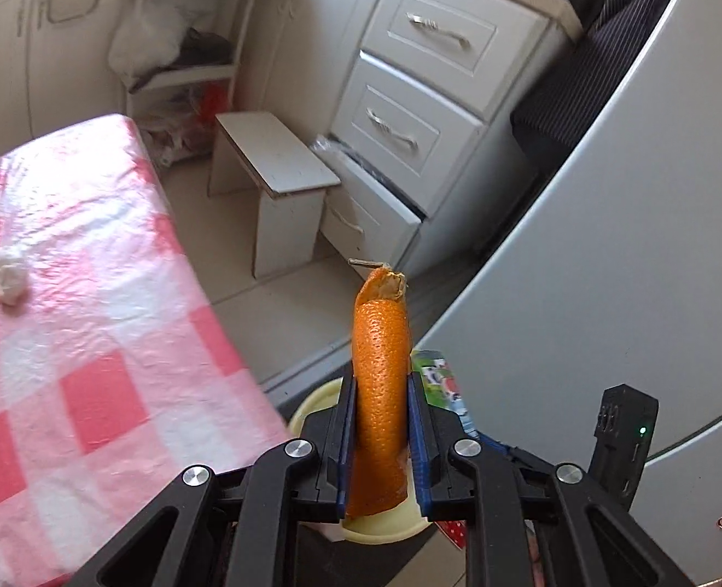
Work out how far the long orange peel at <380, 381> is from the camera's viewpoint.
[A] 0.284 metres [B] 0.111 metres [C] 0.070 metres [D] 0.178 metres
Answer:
B
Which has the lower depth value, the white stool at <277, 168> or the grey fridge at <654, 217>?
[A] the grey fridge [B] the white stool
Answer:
A
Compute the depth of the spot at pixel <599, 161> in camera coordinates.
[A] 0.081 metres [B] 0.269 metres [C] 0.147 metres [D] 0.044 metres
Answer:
B
